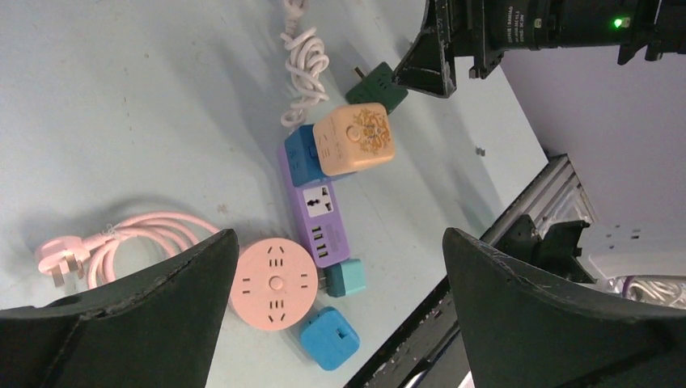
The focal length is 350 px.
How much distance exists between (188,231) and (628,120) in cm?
76.7

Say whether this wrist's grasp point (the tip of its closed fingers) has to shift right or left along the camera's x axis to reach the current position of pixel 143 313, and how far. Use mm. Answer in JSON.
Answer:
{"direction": "left", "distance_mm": 44}

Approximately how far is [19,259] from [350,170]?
306mm

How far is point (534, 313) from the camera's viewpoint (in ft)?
0.25

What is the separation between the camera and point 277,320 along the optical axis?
37.8cm

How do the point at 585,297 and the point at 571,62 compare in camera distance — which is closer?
the point at 585,297

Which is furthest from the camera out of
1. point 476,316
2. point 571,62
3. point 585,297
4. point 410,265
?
point 571,62

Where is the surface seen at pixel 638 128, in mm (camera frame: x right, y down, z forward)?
(542, -123, 636)

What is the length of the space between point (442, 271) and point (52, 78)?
53.5 centimetres

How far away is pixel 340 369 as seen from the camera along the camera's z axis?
1.430 feet

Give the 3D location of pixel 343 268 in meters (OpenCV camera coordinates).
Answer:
(-0.003, 0.091, 0.428)

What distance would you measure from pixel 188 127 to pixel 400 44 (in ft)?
1.19

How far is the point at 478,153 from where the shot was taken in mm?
621

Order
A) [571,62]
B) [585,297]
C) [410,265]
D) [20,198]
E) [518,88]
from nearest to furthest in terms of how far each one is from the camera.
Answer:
[585,297]
[20,198]
[410,265]
[571,62]
[518,88]

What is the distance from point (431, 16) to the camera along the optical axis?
0.30 metres

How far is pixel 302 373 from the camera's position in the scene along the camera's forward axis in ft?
1.35

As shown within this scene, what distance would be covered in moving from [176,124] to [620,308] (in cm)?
41.3

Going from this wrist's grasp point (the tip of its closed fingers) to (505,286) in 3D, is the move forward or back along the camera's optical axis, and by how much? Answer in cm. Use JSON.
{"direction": "back", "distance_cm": 5.9}

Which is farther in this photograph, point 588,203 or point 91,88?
point 588,203

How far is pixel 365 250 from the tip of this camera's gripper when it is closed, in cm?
33.5

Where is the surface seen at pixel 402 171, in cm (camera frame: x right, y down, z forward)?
(8.7, -3.5, 53.0)

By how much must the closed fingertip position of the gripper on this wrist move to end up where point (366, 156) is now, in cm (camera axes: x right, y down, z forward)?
(2.2, -5.3, 16.8)

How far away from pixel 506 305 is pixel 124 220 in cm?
35.3

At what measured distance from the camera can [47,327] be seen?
54 millimetres

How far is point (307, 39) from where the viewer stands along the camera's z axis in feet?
1.43

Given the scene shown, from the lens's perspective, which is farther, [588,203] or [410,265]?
[588,203]

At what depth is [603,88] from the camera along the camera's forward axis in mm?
642
